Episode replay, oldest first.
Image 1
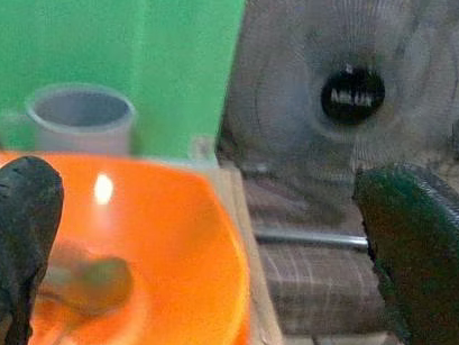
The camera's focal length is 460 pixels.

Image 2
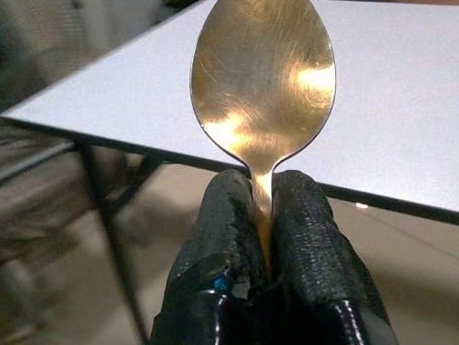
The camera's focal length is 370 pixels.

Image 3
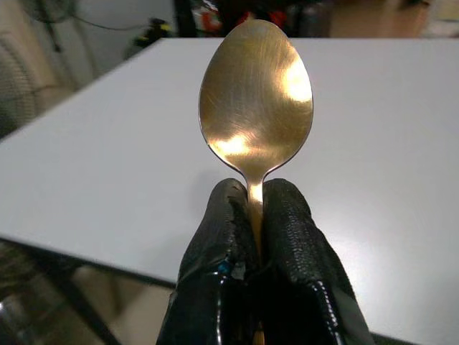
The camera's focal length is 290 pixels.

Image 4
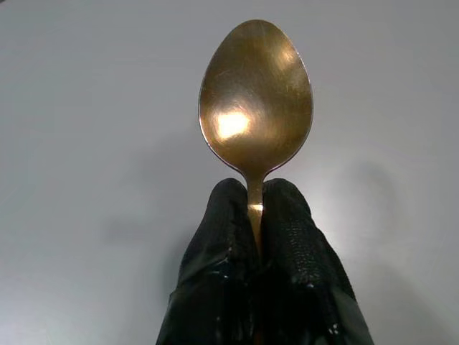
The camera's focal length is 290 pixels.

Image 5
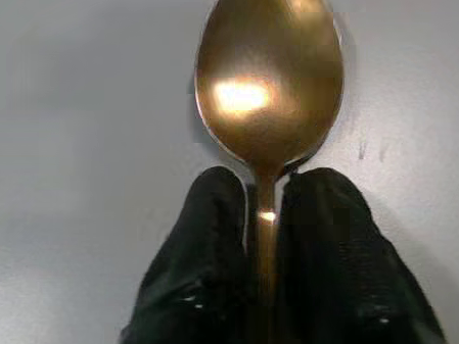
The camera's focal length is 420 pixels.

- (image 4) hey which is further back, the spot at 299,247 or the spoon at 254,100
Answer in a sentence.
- It's the spoon at 254,100.
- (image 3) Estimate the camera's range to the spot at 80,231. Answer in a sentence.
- I'd estimate 275 mm.
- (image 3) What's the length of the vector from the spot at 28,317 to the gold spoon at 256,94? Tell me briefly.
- Around 1068 mm.
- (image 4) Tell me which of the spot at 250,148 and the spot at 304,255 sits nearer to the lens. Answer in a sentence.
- Pretty sure it's the spot at 304,255.
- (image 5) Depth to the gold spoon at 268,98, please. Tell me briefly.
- Roughly 103 mm.
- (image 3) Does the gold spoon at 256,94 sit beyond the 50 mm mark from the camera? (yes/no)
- Yes.
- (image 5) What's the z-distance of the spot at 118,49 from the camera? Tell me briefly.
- 122 mm, roughly.
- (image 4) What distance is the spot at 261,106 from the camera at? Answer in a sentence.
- The spot at 261,106 sits about 106 mm away.
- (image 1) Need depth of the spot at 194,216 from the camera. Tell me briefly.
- 281 mm, roughly.
